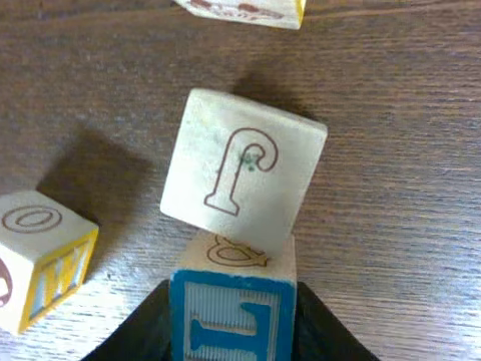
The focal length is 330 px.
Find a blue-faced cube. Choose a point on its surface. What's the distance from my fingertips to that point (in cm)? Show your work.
Where the fingertips would meet: pixel (230, 298), depth ≈ 9.5 cm
Blue-faced cube: pixel (232, 286), depth ≈ 7.0 cm
Forward = object depth − fingertip depth = 7.0 − 9.5 = -2.5 cm
Right of the fingertips ≈ 0.0 cm
Down from the fingertips ≈ -1.2 cm
Total distance = √(forward² + right² + down²) = √((-2.5)² + 0.0² + (-1.2)²) = 2.8 cm
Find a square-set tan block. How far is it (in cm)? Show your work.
Location: (249, 145)
Opposite edges: (174, 149), (304, 192)
Apparent size = √((304 − 174)² + (192 − 149)²) = 137 px
Physical size ≈ 3.0 cm
Distance = focal length × physical size / apparent size = 330 × 3.0 / 137 = 7.2 cm
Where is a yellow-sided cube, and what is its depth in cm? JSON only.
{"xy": [19, 241], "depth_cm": 9.3}
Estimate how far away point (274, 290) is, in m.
0.069
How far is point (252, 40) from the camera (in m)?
0.093
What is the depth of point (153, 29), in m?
0.099
